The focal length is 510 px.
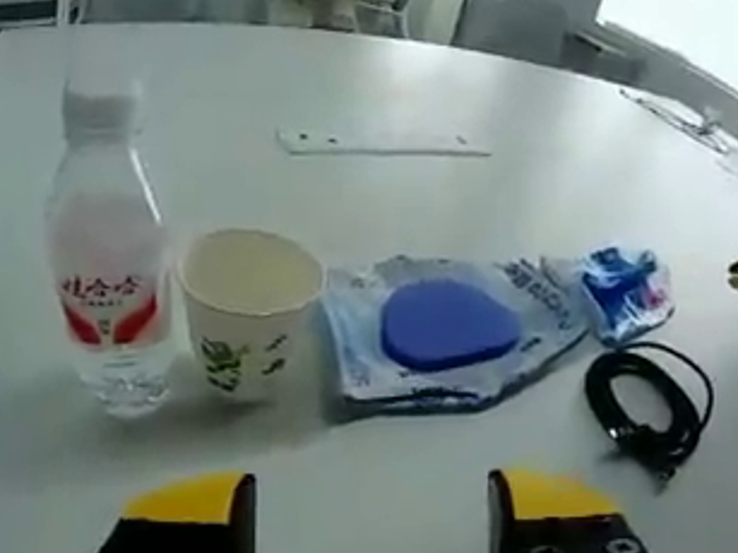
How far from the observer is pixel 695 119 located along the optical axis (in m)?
1.58

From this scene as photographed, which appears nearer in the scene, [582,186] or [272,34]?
[582,186]

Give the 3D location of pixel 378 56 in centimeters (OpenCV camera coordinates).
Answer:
(1.9, -44.3, 95.8)

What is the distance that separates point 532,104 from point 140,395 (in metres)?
0.92

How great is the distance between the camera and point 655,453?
292 millimetres

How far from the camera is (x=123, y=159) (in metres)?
0.17

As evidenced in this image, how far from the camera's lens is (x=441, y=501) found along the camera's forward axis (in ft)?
0.83

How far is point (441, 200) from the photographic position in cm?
51.8

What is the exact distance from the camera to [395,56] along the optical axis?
3.242 feet

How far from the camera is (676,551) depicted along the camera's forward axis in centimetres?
24.1

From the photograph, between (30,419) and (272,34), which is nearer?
(30,419)

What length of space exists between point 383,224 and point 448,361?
0.17 metres

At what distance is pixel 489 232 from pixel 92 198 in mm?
392

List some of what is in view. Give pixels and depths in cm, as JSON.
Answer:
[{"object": "table", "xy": [383, 78], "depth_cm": 82.9}]

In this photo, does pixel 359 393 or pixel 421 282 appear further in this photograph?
pixel 421 282

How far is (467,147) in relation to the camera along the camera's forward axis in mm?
656

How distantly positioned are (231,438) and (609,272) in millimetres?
373

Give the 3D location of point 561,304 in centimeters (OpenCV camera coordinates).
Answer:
(15.2, 2.3, 38.1)
